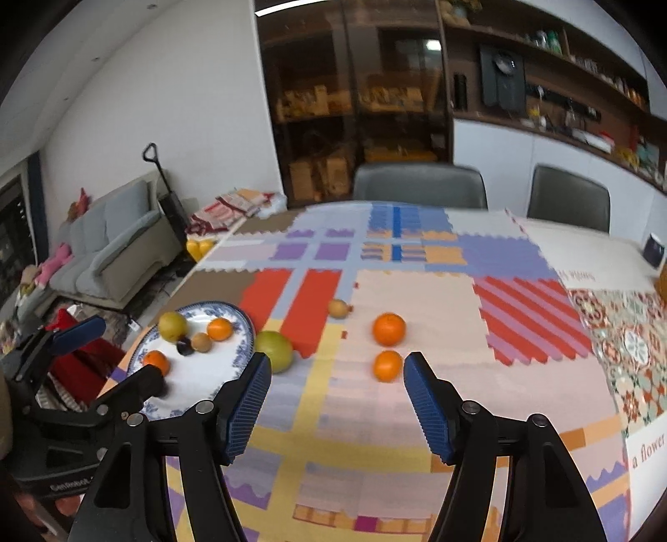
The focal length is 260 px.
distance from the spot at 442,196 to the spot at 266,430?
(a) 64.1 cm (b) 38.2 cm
(a)
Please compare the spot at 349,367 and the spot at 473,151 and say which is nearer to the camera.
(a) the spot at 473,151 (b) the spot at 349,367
(b)
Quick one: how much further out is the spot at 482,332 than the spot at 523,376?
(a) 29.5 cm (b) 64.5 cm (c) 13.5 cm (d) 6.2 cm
(d)
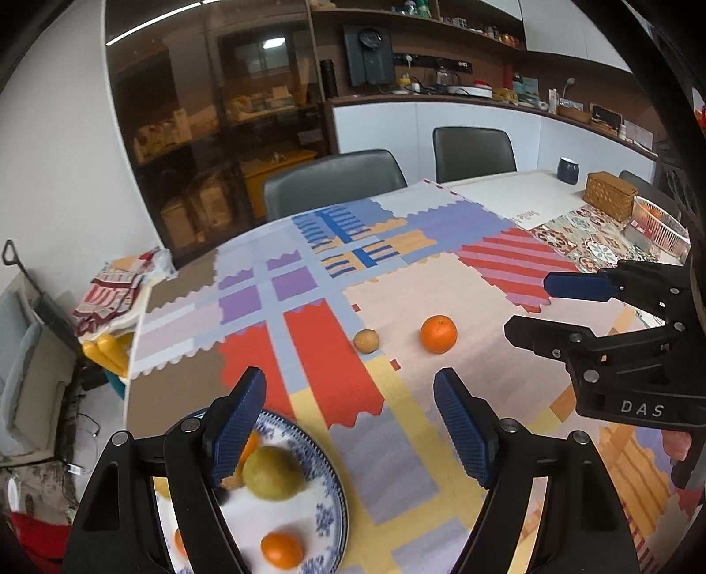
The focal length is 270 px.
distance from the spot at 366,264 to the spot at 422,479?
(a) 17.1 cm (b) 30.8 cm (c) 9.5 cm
(b)
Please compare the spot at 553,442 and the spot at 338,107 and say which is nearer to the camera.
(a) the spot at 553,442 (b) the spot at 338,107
(a)
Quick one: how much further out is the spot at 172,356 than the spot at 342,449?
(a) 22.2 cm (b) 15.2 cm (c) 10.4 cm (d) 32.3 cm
(c)
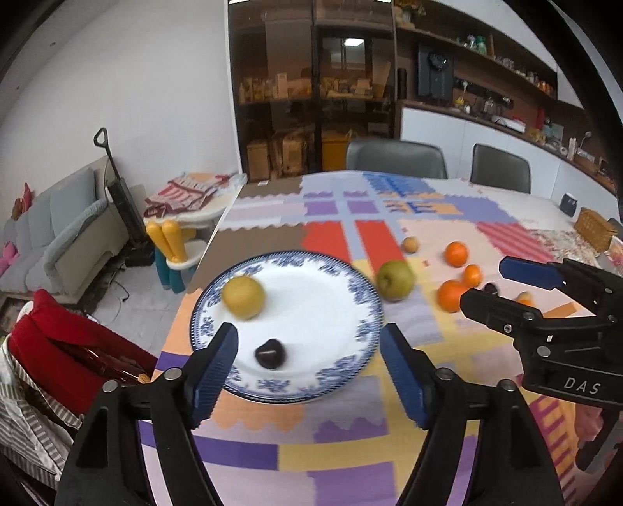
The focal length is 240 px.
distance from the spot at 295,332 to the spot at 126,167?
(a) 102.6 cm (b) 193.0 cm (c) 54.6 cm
(b)
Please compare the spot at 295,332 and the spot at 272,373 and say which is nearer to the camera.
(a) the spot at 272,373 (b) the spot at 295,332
(a)
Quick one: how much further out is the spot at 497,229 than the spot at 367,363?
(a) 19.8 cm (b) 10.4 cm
(a)
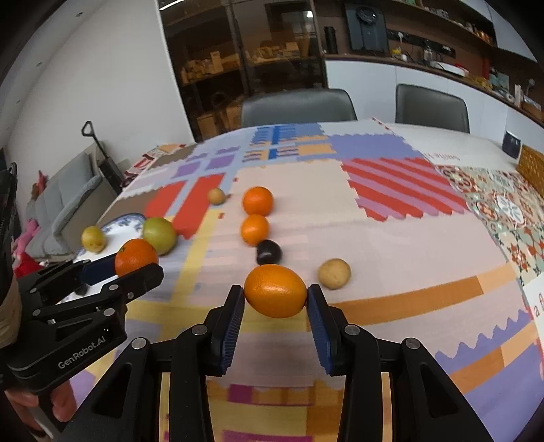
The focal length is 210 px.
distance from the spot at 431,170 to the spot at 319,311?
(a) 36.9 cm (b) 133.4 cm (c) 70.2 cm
(a)
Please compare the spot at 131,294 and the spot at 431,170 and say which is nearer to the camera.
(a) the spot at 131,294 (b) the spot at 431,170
(a)
